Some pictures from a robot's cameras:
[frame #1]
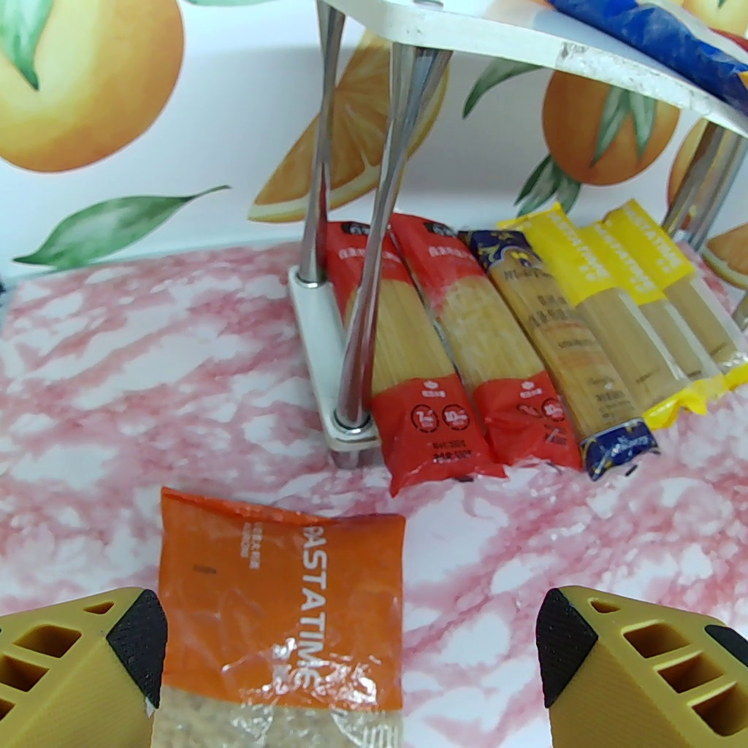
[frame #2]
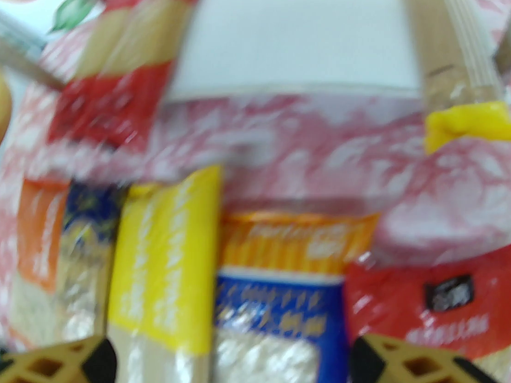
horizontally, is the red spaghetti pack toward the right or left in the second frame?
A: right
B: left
B: left
